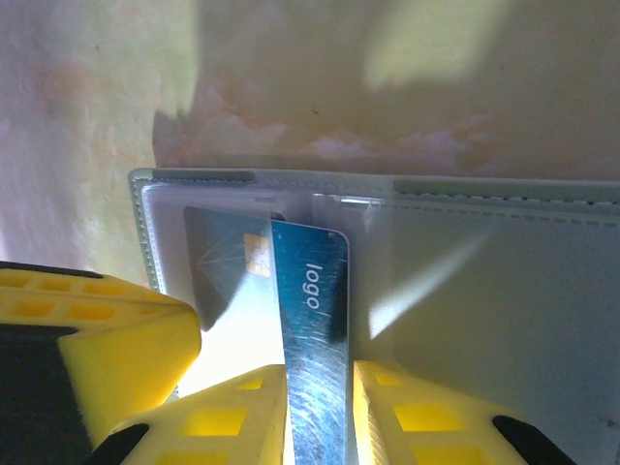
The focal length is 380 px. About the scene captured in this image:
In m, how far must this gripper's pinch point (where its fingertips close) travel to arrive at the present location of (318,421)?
0.021

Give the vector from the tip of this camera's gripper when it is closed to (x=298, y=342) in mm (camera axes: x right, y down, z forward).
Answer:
(-5, -8, 6)

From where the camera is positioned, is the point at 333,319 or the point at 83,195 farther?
the point at 83,195

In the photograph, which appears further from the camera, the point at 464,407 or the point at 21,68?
the point at 21,68

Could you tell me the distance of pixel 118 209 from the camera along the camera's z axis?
0.162 metres

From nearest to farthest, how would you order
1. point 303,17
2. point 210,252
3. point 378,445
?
point 378,445, point 303,17, point 210,252

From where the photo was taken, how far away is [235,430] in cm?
7.0

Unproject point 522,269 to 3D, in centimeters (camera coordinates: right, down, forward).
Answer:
(3.8, 0.7, 6.8)

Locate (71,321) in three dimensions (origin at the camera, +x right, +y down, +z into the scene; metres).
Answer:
(-0.058, 0.021, 0.089)

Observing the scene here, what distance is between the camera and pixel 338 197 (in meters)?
0.084

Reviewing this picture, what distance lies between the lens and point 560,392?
71 mm

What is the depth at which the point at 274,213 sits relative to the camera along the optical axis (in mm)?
90

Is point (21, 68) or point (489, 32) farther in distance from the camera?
point (21, 68)

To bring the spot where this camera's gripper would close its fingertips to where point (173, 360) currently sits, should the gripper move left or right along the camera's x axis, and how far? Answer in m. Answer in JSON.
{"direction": "left", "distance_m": 0.041}

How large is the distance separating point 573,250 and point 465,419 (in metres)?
0.034

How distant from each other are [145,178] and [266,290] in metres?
0.067

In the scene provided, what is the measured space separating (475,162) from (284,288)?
52 mm

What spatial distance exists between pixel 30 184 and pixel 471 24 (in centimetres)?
24.6

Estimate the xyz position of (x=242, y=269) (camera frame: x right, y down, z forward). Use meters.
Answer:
(-0.019, 0.010, 0.103)

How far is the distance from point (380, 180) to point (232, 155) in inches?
1.92

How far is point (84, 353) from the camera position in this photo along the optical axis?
3.22 inches

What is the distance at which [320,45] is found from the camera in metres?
0.084

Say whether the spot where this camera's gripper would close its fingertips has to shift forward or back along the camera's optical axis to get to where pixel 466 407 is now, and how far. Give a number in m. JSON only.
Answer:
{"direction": "back", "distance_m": 0.026}

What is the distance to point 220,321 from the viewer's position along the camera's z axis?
0.119 m

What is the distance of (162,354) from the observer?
0.332 feet

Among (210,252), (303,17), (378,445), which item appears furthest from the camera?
(210,252)
